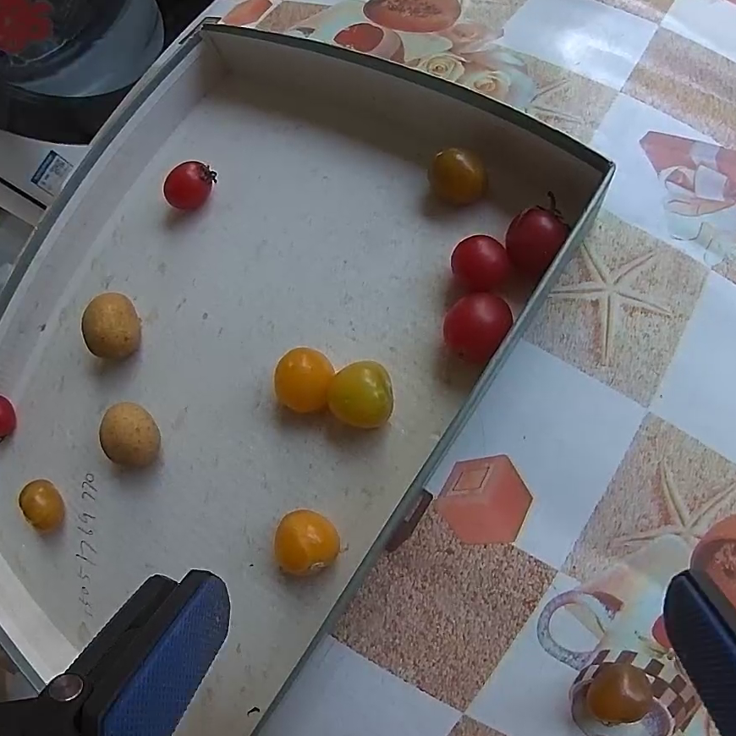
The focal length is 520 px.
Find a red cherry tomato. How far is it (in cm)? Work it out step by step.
Pixel: (479, 321)
Edge pixels: (456, 352), (496, 295)
Size in pixels = sqrt((496 - 456)^2 + (352 - 295)^2) = 70 px
Real size: about 2.3 cm
Distance from the camera = focal length * real size / size in pixels = 520 * 2.3 / 70 = 17.1 cm
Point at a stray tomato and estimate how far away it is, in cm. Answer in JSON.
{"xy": [535, 237], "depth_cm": 16.4}
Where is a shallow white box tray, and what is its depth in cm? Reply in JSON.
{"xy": [319, 240], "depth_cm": 19.0}
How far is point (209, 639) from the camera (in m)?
0.095
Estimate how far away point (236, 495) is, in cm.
18.1
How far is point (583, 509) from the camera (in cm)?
17.3
